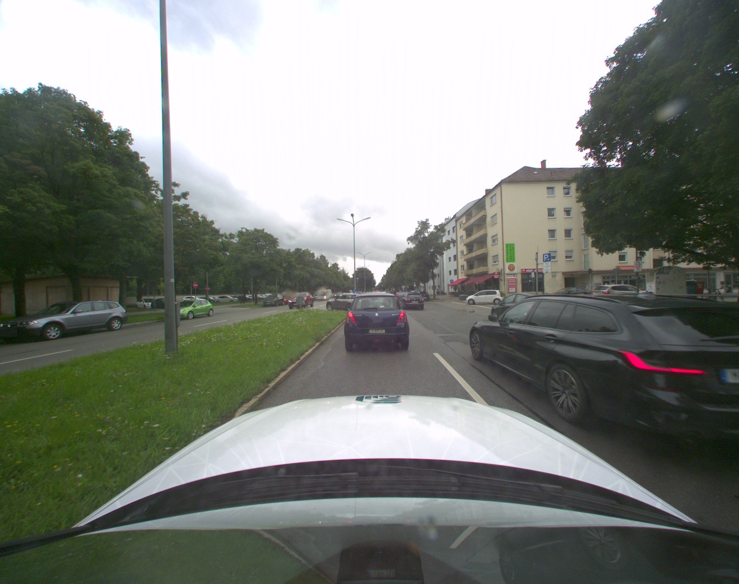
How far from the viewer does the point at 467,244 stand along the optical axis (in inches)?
1927

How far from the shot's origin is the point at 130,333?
42.5 ft

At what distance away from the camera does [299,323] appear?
34.6 ft

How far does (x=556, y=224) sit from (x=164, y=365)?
41666mm

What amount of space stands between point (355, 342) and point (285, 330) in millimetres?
3445

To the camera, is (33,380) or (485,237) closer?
(33,380)

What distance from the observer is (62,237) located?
52.2 ft

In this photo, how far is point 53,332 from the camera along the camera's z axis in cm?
1174

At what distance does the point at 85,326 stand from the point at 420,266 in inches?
1466

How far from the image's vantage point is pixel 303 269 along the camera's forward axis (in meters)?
57.8

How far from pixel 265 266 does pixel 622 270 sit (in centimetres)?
4512

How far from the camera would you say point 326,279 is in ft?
258

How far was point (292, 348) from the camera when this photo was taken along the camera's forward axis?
20.0ft

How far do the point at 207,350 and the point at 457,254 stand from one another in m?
53.5

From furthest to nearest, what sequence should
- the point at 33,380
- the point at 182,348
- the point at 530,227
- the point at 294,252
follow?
the point at 294,252 > the point at 530,227 > the point at 182,348 > the point at 33,380

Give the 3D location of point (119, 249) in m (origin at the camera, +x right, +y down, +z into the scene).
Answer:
(-16.56, -2.65, 17.96)

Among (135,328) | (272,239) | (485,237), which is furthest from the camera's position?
(485,237)

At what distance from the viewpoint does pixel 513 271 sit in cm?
3500

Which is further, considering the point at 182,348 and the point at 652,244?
the point at 652,244

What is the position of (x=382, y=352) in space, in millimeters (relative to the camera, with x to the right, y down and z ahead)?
(199, 1487, 6758)

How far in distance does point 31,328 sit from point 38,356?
4972 mm

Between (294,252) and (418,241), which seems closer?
(418,241)

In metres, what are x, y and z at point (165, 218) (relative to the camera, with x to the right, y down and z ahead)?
(-4.11, -1.39, 5.43)
